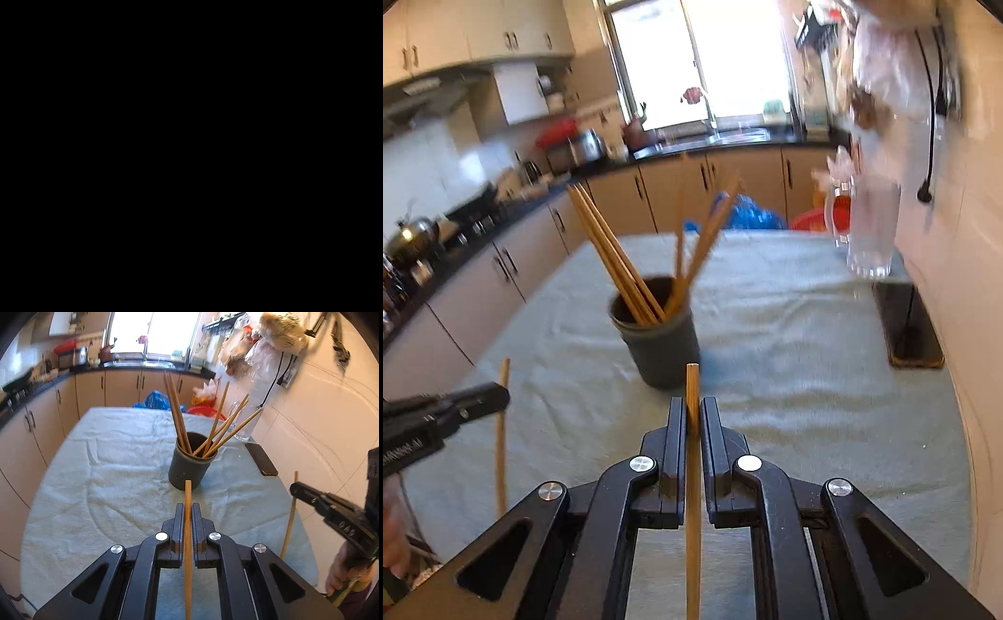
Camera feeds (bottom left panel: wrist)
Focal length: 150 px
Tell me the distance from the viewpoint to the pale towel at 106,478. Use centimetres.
28 centimetres
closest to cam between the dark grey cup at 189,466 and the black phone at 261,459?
The dark grey cup
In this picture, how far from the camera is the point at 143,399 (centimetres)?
130 centimetres
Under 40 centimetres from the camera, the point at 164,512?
Yes
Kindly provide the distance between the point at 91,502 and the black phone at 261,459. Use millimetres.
528 millimetres
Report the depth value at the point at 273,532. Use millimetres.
285 millimetres
